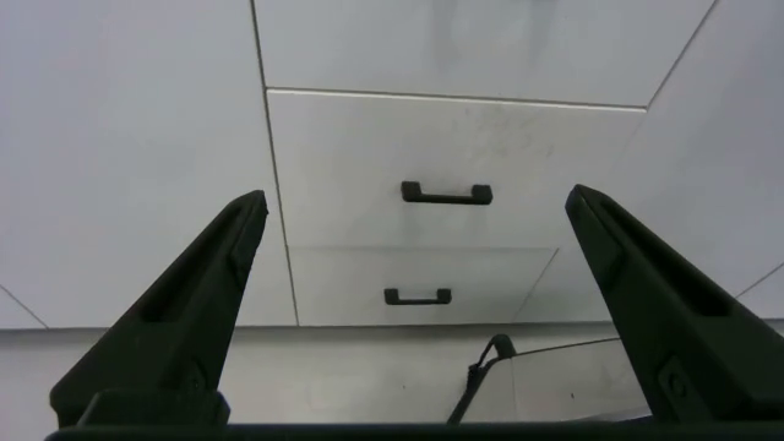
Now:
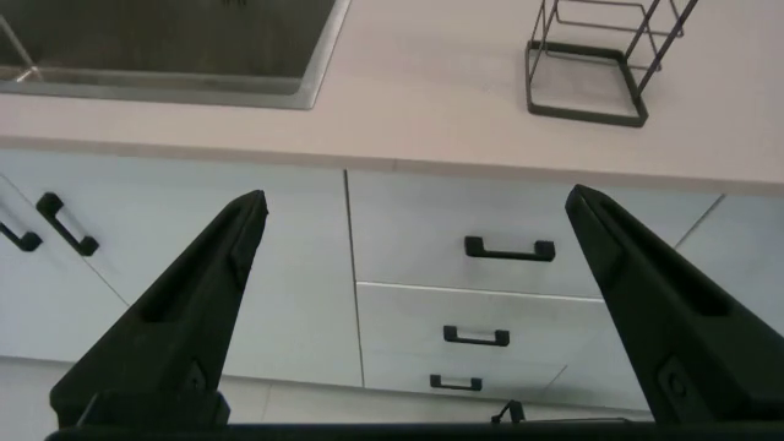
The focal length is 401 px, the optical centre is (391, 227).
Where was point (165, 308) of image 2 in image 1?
on the gripper
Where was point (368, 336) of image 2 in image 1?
[294, 210]
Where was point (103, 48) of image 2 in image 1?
out of view
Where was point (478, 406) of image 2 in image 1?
[446, 341]
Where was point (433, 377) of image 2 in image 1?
[389, 290]
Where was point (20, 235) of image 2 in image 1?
out of view
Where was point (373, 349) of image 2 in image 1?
[304, 241]
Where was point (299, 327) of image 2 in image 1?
[190, 200]
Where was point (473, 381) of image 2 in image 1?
[441, 292]
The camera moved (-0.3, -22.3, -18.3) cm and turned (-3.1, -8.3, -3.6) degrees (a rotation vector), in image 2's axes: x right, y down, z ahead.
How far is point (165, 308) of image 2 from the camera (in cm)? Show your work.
Match in image 1: it moves with the camera, so can't triangulate
Estimated depth ≈ 8.4 cm
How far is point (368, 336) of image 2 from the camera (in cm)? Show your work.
Match in image 1: (294, 210)
Lens distortion: small
Without the rotation = (294, 210) rotated by (3.1, 8.3, 3.6) degrees = (355, 185)
Disparity in y = 185 - 336 = -151 px
Pixels from centre = 185 - 227 = -42 px
Depth = (focal length * move down - pixels from centre * move ahead) / disparity = (401 * (-22.3) - (-42) * (-18.3)) / (-151) = (-8942.3 - 768.6) / (-151) = -9710.9 / (-151) = 64.3 cm
